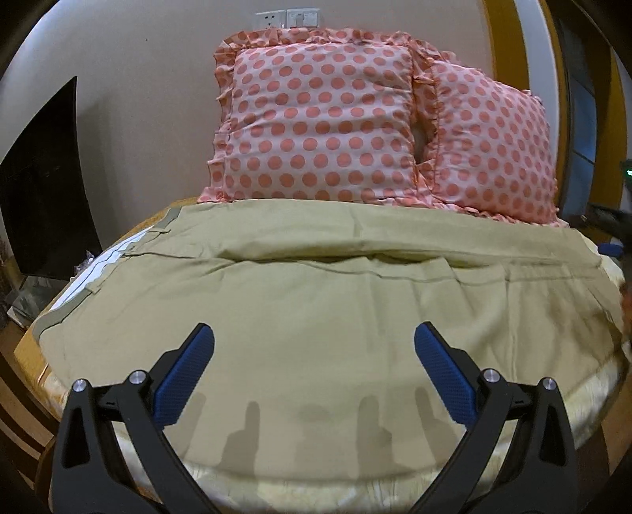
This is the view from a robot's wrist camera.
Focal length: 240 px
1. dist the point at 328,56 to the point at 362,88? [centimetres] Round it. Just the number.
11
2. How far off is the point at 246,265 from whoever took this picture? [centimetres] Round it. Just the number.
27
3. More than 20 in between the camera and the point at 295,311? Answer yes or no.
No
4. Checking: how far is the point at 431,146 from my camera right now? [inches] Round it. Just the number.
19
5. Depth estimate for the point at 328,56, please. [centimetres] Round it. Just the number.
39
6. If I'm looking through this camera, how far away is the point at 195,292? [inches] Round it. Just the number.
9
